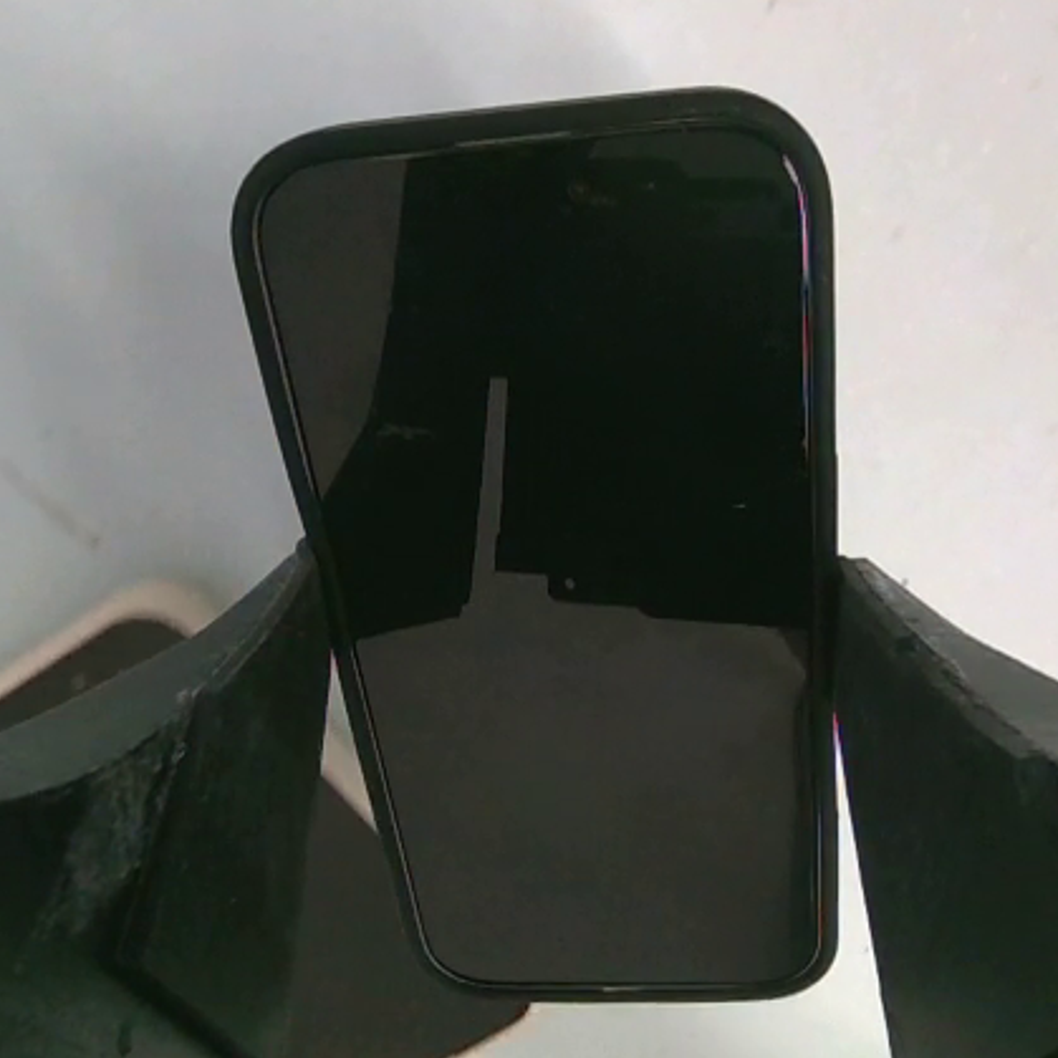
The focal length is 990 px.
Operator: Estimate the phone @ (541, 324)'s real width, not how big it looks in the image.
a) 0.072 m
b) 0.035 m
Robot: a)
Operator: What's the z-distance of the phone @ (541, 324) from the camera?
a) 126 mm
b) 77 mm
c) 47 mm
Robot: a)
